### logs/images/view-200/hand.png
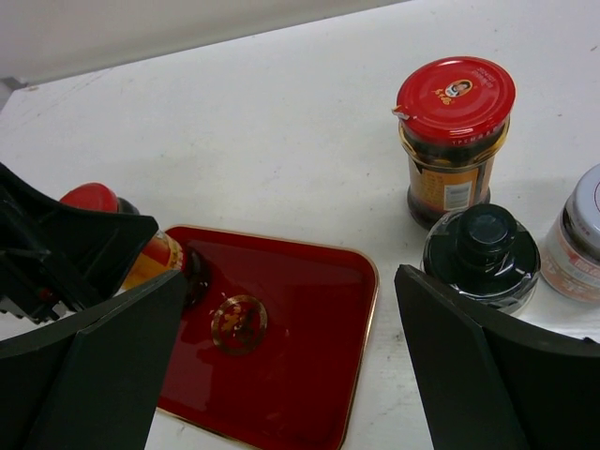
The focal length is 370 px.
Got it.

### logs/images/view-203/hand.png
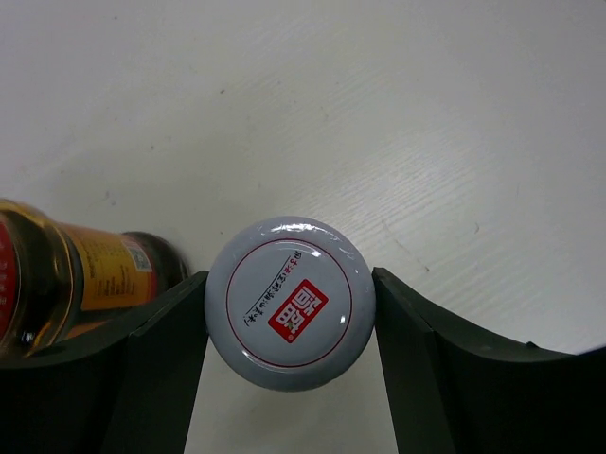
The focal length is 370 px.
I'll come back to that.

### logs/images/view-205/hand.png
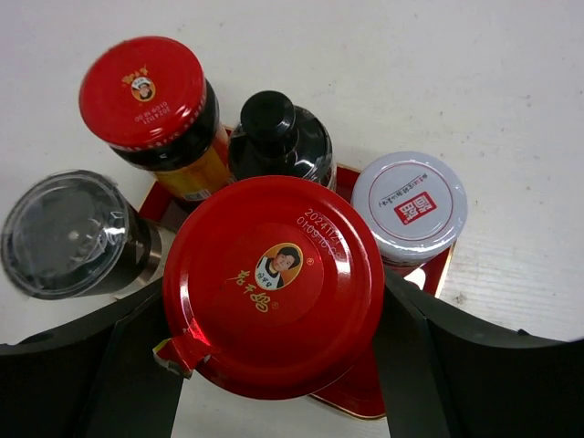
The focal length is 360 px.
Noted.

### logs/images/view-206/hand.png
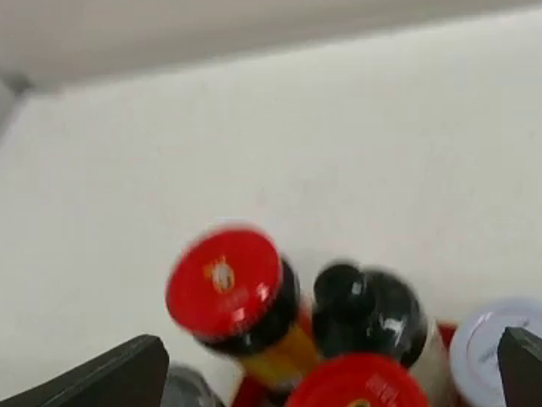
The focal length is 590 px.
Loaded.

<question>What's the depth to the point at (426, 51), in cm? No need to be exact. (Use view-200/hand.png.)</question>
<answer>approx. 42 centimeters</answer>
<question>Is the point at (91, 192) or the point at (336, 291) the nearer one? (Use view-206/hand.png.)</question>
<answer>the point at (336, 291)</answer>
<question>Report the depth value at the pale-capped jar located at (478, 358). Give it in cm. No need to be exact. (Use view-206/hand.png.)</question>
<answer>approx. 26 centimeters</answer>
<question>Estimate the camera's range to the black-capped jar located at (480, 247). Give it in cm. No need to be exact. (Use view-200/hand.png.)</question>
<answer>approx. 17 centimeters</answer>
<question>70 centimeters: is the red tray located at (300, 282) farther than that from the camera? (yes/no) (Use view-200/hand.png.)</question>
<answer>no</answer>
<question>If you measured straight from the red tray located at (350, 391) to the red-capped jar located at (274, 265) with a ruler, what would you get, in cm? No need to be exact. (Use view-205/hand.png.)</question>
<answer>approx. 19 centimeters</answer>
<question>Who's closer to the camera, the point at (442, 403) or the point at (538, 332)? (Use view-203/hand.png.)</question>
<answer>the point at (442, 403)</answer>
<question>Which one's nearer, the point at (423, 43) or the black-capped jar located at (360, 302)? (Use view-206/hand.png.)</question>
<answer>the black-capped jar located at (360, 302)</answer>
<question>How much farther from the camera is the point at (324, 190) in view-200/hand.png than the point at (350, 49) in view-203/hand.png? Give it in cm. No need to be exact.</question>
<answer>13 centimeters</answer>
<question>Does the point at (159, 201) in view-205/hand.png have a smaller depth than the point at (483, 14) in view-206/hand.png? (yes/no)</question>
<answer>yes</answer>
